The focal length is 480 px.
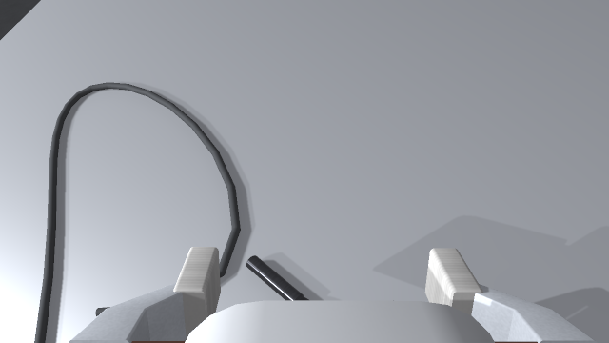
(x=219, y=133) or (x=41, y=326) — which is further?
(x=219, y=133)

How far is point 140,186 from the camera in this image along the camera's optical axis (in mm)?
232

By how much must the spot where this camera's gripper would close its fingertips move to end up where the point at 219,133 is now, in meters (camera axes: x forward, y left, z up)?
(0.089, 0.050, 0.051)

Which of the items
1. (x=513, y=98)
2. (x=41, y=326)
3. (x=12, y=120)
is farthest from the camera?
(x=12, y=120)

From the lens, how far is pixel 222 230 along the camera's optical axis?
0.682ft

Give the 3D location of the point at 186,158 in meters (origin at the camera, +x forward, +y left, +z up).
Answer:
(0.238, 0.058, 0.006)

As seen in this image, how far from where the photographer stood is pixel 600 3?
0.868 feet

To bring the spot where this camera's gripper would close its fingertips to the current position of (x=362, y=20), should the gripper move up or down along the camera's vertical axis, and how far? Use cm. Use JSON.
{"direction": "up", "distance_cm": 12.2}

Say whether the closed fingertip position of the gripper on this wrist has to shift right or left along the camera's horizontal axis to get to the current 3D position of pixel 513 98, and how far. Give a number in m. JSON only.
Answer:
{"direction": "right", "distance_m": 0.093}

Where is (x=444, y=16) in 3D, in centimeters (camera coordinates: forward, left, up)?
(27.9, -8.1, 8.9)

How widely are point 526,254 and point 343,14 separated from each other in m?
0.182

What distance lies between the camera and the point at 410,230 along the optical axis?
0.635ft

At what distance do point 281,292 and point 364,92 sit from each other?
11.6 centimetres

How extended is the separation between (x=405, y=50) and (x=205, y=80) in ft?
0.372

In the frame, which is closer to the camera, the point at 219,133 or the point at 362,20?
the point at 219,133

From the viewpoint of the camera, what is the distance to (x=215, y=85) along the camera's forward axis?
272mm

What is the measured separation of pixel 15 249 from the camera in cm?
21.9

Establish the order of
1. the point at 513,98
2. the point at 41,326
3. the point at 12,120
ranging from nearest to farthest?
the point at 41,326
the point at 513,98
the point at 12,120

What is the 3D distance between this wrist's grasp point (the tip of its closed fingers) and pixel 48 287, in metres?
0.120

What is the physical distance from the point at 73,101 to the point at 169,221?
0.115m

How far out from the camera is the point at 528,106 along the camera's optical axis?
0.740ft

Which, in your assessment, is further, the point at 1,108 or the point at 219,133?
the point at 1,108

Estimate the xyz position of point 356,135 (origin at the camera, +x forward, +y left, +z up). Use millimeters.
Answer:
(231, -25, 17)

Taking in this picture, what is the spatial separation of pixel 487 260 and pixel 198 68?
0.628ft

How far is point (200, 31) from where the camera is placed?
309 mm

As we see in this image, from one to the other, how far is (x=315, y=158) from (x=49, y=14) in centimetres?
25.6

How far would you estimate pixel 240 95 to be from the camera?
26.3 centimetres
